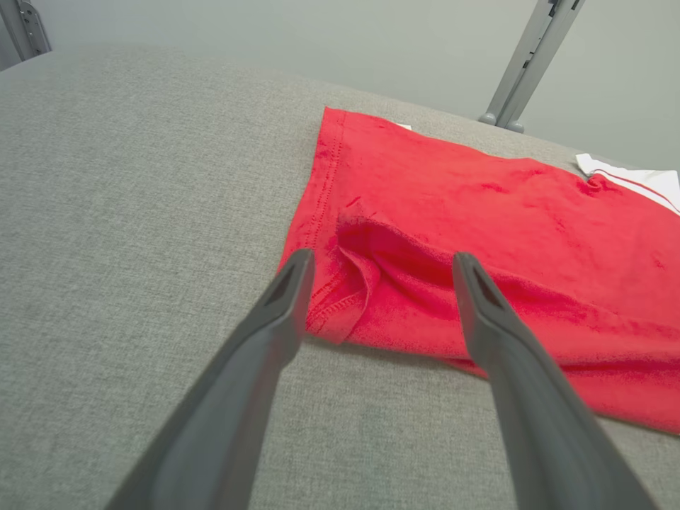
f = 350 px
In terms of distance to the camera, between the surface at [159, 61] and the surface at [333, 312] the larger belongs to the surface at [159, 61].
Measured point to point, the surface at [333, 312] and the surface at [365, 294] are 2.2 centimeters apart.
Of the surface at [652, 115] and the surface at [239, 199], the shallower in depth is the surface at [239, 199].
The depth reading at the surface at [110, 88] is 30.0 centimeters.
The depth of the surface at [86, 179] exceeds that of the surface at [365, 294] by 4.5 centimeters.
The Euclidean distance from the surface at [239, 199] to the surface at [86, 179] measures 9.4 centimeters.
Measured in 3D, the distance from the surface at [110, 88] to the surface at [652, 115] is 95.0 centimeters.
